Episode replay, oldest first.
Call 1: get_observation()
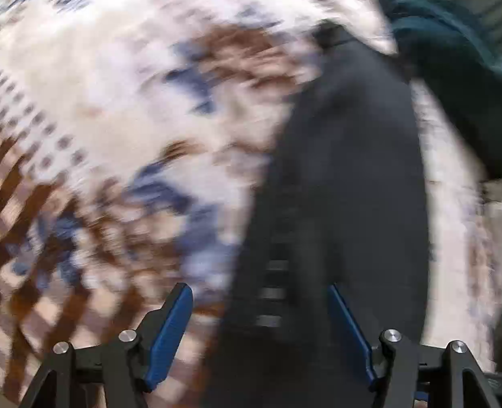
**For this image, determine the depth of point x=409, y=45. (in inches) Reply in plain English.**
It's roughly 18.4 inches from the lens.

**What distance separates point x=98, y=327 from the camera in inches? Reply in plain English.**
Maybe 4.8 inches.

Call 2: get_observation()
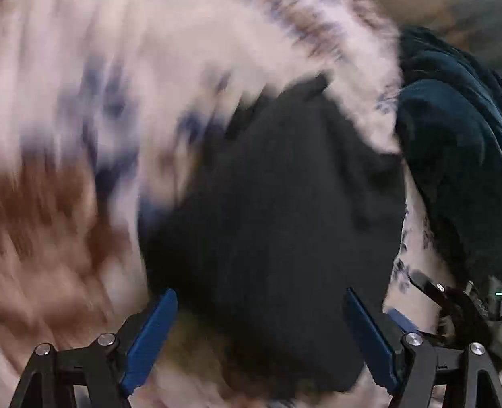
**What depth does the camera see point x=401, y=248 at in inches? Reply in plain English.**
About 13.1 inches from the camera.

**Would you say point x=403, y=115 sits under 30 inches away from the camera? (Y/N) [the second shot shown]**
Y.

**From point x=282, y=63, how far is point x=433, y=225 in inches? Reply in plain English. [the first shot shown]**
Roughly 13.3 inches.

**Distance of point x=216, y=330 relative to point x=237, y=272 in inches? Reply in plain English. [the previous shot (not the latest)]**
Roughly 1.8 inches in a straight line.

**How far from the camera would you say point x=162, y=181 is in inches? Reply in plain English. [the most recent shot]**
Its depth is about 6.4 inches.

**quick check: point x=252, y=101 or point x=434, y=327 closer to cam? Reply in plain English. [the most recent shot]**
Point x=252, y=101 is closer to the camera.

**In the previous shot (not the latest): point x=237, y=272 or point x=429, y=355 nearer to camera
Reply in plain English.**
Point x=429, y=355 is closest.

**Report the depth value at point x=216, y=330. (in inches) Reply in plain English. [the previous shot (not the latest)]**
Maybe 6.0 inches.

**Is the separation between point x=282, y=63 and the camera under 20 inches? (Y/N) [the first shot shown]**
Y.

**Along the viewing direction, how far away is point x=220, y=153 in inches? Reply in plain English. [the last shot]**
7.6 inches or so.

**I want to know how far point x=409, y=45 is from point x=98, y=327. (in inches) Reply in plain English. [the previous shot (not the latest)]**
Looks like 32.4 inches.

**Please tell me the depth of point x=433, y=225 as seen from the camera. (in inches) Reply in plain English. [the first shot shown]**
It's roughly 12.6 inches from the lens.

